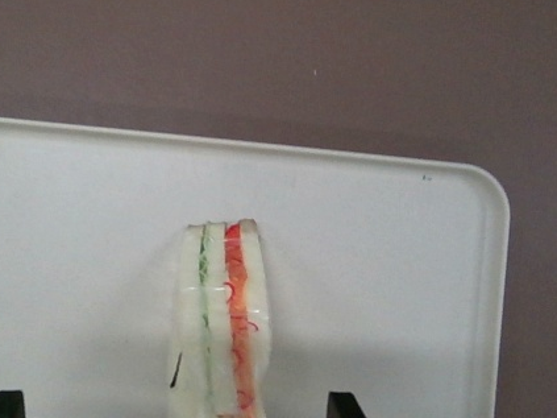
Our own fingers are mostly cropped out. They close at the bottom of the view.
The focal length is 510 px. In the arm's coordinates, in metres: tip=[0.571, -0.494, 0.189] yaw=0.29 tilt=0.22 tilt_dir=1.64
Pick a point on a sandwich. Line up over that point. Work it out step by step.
Sandwich: pixel (221, 334)
Spot straight below the gripper: (184, 343)
Offset right in the picture ≈ 0.019 m
Offset up in the picture ≈ 0.006 m
Picture right, in the arm's axes = (cos(yaw), sin(yaw)) = (cos(0.29), sin(0.29)) = (0.958, 0.286)
Picture up, in the arm's axes = (-sin(yaw), cos(yaw)) = (-0.286, 0.958)
Move = offset right × picture right + offset up × picture up = 0.019 × (0.958, 0.286) + 0.006 × (-0.286, 0.958) = (0.016, 0.011) m
Target = tip + move = (0.571, -0.494) + (0.016, 0.011) = (0.587, -0.483) m
Distance to move = √(0.016² + 0.011²) = 0.019 m
Already lined up (within 0.02 m)? 0.019 < 0.02, so yes
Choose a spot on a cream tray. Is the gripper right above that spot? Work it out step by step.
Cream tray: pixel (44, 255)
Spot straight below the gripper: (184, 343)
Offset right in the picture ≈ -0.094 m
Offset up in the picture ≈ 0.049 m
Picture right, in the arm's axes = (cos(yaw), sin(yaw)) = (cos(0.29), sin(0.29)) = (0.958, 0.286)
Picture up, in the arm's axes = (-sin(yaw), cos(yaw)) = (-0.286, 0.958)
Move = offset right × picture right + offset up × picture up = -0.094 × (0.958, 0.286) + 0.049 × (-0.286, 0.958) = (-0.104, 0.020) m
Target = tip + move = (0.571, -0.494) + (-0.104, 0.020) = (0.467, -0.474) m
Distance to move = √((-0.104)² + 0.020²) = 0.106 m
Lined up (within 0.02 m)? 0.106 ≥ 0.02, so no
